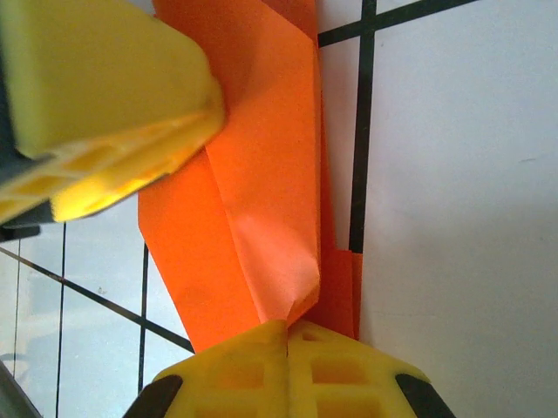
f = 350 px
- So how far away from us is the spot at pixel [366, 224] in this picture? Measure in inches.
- ~3.3in.
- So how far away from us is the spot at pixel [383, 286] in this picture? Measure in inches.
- ~3.2in.
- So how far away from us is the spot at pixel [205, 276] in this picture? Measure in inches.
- ~4.7in.
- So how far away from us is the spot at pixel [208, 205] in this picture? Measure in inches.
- ~4.6in.
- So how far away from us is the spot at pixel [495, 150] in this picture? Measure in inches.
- ~2.6in.
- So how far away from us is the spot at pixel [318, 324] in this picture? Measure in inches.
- ~3.5in.
